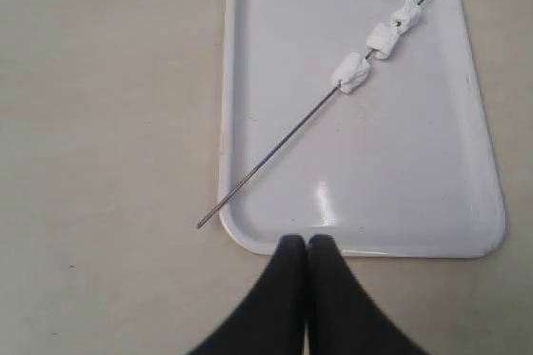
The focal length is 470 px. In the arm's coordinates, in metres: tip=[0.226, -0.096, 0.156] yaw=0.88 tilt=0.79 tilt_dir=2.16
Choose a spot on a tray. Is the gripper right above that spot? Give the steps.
Tray: at (400, 184)
Going straight down, the gripper lands at: (226, 305)
Gap right in the picture ≈ 0.116 m
Gap up in the picture ≈ 0.082 m
Picture right, in the arm's axes = (cos(yaw), sin(yaw)) = (cos(0.88), sin(0.88)) = (0.637, 0.771)
Picture up, in the arm's axes = (-sin(yaw), cos(yaw)) = (-0.771, 0.637)
Move = gap right × picture right + gap up × picture up = 0.116 × (0.637, 0.771) + 0.082 × (-0.771, 0.637) = (0.011, 0.142) m
Goal = tip + move = (0.226, -0.096) + (0.011, 0.142) = (0.237, 0.046) m
Distance to move = √(0.011² + 0.142²) = 0.142 m
Lined up (within 0.02 m)? 0.142 ≥ 0.02, so no
